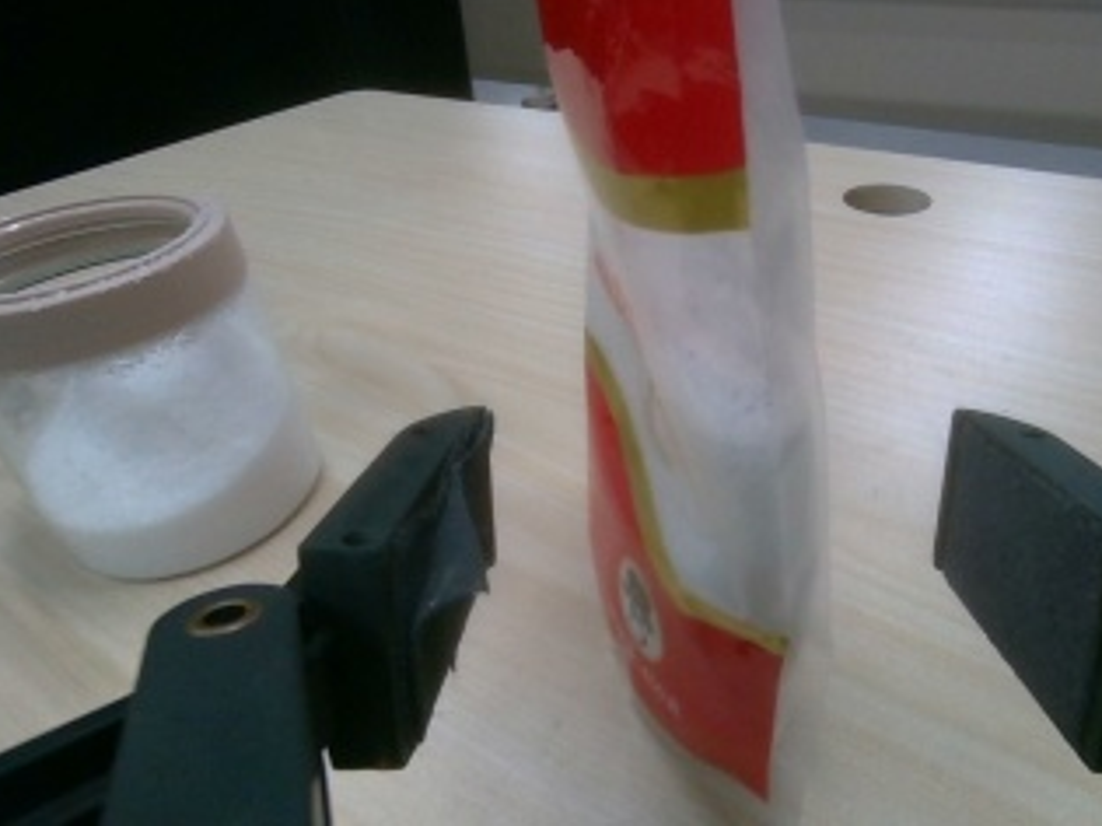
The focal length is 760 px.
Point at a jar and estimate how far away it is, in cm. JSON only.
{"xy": [89, 334], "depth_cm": 18.1}
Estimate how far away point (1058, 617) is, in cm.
7.8
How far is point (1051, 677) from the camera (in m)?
0.079
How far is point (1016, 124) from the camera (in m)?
1.030
